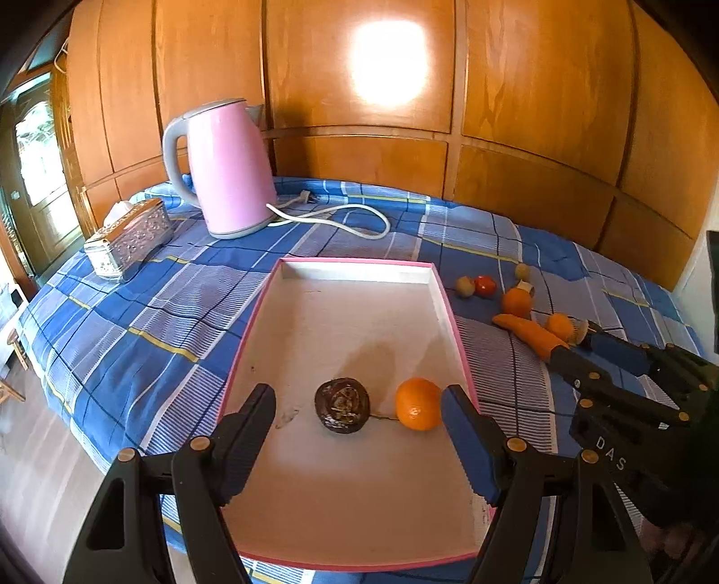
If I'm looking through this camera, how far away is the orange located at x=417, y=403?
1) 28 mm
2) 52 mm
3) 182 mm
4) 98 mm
3
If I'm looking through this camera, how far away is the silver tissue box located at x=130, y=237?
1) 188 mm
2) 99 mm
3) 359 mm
3
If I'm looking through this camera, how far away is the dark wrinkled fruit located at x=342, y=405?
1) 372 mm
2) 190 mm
2
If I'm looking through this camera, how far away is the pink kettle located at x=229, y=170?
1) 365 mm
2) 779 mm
1
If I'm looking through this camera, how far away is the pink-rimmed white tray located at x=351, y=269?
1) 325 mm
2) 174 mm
1
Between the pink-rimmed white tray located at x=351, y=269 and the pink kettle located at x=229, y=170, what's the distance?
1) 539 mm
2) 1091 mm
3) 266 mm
3
